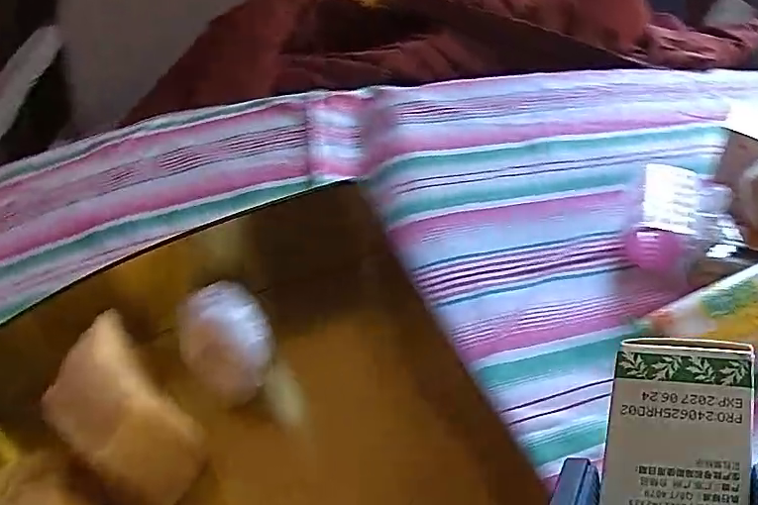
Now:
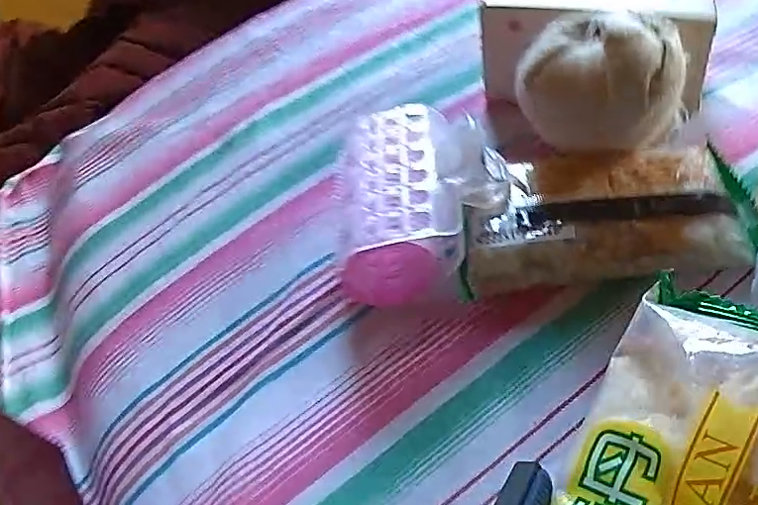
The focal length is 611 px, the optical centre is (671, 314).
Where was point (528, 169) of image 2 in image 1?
[737, 229]
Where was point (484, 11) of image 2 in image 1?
[725, 132]
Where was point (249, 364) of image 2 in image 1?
[544, 268]
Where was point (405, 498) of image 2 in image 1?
hidden
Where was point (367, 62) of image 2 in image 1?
[629, 136]
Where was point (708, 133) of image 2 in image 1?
out of view
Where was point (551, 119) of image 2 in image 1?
out of view
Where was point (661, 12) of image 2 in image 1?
out of view
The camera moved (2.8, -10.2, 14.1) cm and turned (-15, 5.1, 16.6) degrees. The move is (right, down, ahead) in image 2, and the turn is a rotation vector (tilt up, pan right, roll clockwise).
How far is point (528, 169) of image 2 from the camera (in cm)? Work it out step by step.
Match in image 1: (737, 229)
Lens distortion: small
Corrected for the turn = (737, 229) rotated by (15, -5.1, -16.6) degrees = (633, 50)
Shift in y = 50 - 169 = -119 px
Pixels from centre = 50 - 314 = -264 px
Depth = (focal length * move down - pixels from centre * move ahead) / shift = (611 * (-10.2) - (-264) * 14.1) / (-119) = (-6232.2 - (-3722.4)) / (-119) = -2509.8 / (-119) = 21.1 cm
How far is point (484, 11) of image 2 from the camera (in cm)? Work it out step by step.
Match in image 1: (725, 132)
Lens distortion: too large to triangulate
Depth ~ 21.8 cm
